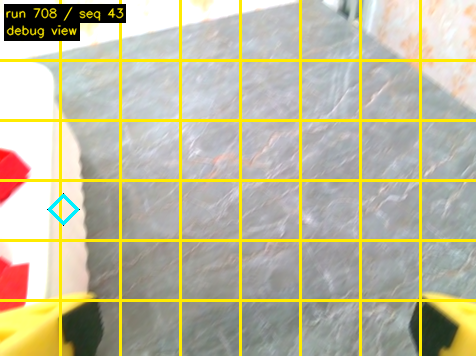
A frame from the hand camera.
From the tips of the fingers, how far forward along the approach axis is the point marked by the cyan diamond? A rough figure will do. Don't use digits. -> three inches
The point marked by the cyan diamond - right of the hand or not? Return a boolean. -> false
